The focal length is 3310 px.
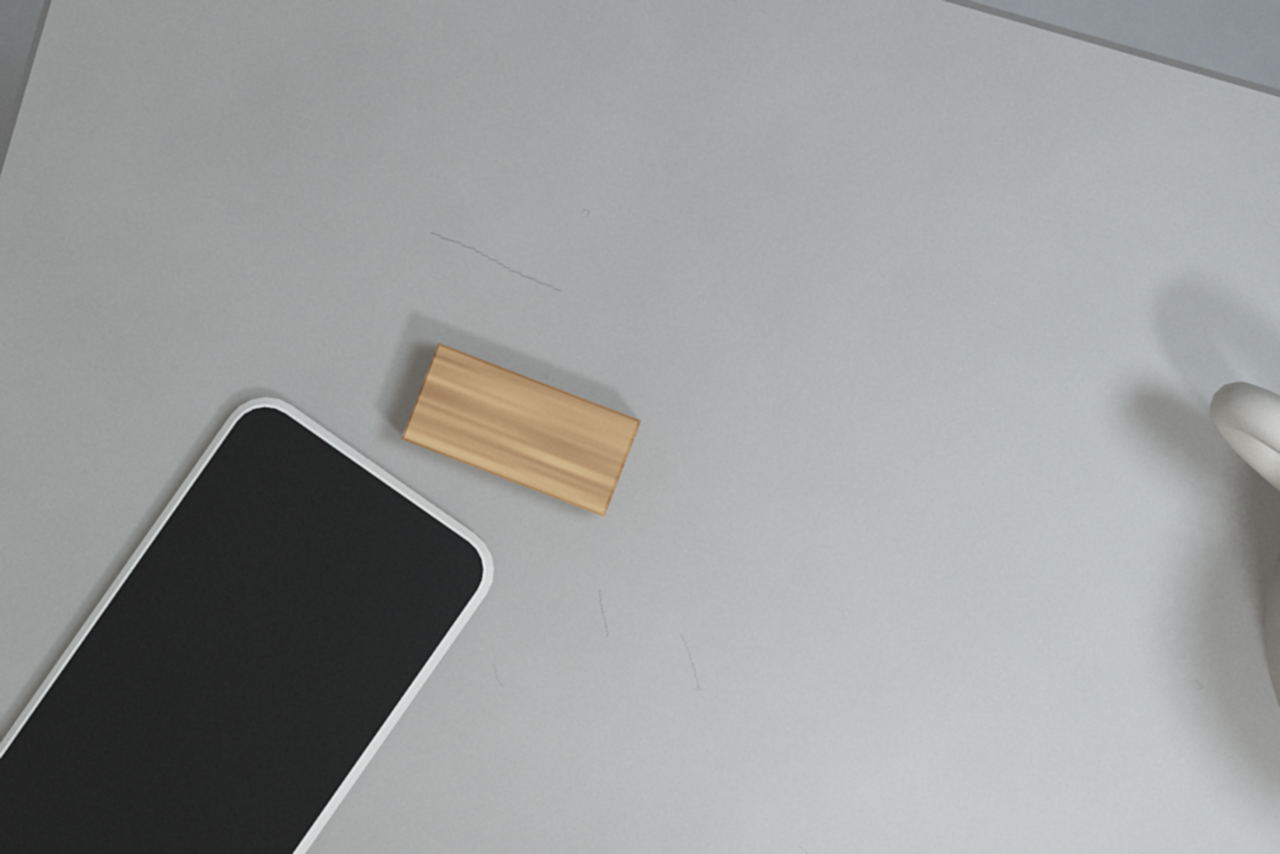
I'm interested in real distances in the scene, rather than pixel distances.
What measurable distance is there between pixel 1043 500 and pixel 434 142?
0.510 ft

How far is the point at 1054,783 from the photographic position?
727 mm

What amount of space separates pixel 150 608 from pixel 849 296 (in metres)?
0.167

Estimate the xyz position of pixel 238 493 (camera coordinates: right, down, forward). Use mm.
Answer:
(-87, 14, 719)

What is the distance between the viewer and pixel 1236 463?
0.728 metres

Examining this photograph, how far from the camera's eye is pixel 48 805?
0.718 metres

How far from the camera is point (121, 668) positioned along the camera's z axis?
719mm

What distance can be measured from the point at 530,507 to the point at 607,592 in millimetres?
25

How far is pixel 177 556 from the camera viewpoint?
0.719 metres

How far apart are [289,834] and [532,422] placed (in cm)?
10.5

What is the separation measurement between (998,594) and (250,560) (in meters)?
0.164

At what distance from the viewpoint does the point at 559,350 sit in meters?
0.728

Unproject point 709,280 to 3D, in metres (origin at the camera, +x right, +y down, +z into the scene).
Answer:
(0.015, -0.032, 0.728)

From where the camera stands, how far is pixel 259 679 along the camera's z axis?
2.358 ft

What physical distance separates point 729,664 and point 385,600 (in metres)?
0.077

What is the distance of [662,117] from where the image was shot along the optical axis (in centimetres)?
72.9

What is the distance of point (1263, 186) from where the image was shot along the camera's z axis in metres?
0.729

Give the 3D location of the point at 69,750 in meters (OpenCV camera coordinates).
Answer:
(-0.124, 0.070, 0.719)
